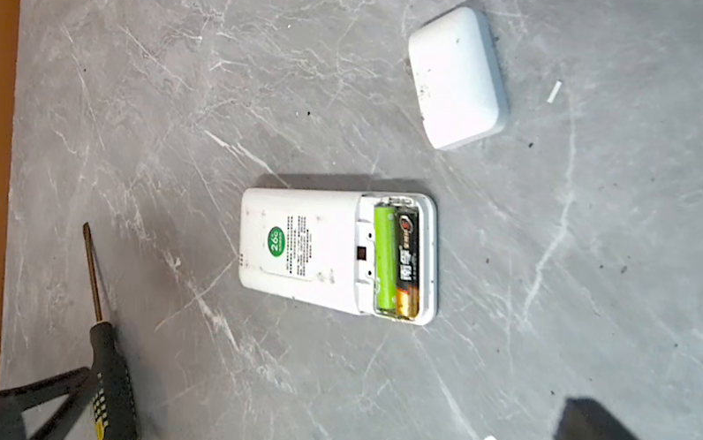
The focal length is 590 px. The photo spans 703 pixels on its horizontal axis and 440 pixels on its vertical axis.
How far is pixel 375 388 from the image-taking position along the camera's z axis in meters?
0.309

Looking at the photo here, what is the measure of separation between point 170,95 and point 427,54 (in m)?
0.250

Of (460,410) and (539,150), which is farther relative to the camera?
(460,410)

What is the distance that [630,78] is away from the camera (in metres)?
0.223

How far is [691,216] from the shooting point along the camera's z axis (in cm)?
21.4

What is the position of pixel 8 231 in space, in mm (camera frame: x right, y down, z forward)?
(-415, 12, 696)

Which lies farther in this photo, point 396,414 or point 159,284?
point 159,284

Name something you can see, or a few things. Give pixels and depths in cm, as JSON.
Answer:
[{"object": "cover", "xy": [457, 77], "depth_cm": 25.6}, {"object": "open remote", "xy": [334, 251], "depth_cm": 30.0}]

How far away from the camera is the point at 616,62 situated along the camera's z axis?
22.5 centimetres

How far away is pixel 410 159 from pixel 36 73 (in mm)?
561

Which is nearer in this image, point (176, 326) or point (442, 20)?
point (442, 20)

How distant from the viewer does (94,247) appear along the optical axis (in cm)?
52.9

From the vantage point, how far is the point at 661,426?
0.225 meters

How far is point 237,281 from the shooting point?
1.260 feet

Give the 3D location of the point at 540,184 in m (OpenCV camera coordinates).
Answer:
(0.074, -0.015, 0.247)

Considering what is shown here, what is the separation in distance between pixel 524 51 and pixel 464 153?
1.90 inches

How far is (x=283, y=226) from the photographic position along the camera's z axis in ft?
1.070

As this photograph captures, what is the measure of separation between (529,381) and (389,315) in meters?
0.062
